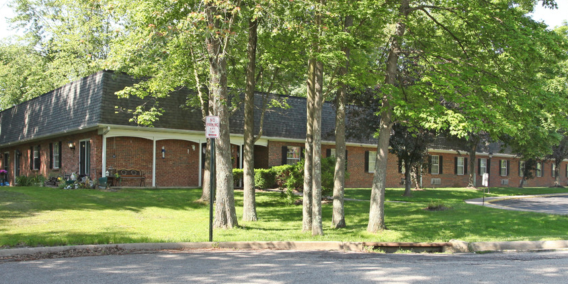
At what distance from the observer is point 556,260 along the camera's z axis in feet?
30.3

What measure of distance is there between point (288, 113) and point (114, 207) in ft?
46.8

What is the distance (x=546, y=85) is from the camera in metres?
16.1

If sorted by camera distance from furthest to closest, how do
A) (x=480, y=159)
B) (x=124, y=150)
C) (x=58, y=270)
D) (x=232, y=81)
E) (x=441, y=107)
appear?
(x=480, y=159), (x=124, y=150), (x=232, y=81), (x=441, y=107), (x=58, y=270)

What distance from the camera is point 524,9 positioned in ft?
46.7

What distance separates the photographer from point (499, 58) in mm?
14213

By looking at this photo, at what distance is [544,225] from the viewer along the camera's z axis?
15395 millimetres

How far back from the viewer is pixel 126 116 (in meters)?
24.0

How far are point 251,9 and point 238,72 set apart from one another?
21.8 ft

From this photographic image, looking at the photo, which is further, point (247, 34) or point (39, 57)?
point (39, 57)

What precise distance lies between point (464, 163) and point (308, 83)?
31.3 meters

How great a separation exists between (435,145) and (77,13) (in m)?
27.8

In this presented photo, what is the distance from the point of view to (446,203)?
22.4m

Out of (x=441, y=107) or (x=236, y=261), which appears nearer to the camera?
(x=236, y=261)

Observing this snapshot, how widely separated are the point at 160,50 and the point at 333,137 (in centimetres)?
1619

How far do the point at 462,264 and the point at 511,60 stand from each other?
6.72 meters

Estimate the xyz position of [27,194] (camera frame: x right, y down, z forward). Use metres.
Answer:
(-8.98, 1.82, 19.07)

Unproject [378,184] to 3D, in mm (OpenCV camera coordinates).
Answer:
(2517, 1137, 14490)

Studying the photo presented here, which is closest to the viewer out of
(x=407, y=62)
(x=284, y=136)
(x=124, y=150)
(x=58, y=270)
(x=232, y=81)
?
(x=58, y=270)

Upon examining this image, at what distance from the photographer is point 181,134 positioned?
2598cm

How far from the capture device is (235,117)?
28.6 meters

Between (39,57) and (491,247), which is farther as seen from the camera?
(39,57)

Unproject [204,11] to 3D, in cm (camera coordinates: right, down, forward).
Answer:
(-187, -308, 1271)
